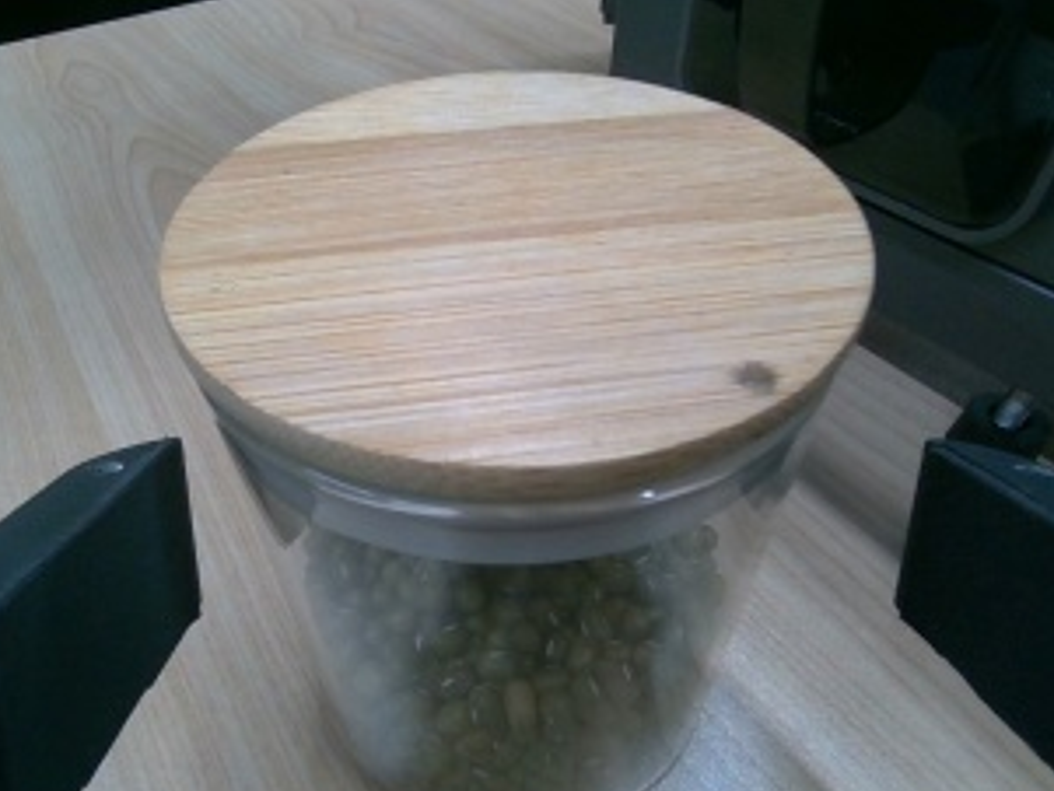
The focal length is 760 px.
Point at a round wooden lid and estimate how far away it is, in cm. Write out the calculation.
Pixel: (516, 274)
Opposite edges: (162, 287), (870, 287)
Apparent size = 870 - 162 = 708 px
Actual size ~ 7.7 cm
Distance = focal length * actual size / apparent size = 760 * 7.7 / 708 = 8.3 cm
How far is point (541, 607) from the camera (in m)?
0.082
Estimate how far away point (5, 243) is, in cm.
27.4
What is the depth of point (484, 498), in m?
0.068
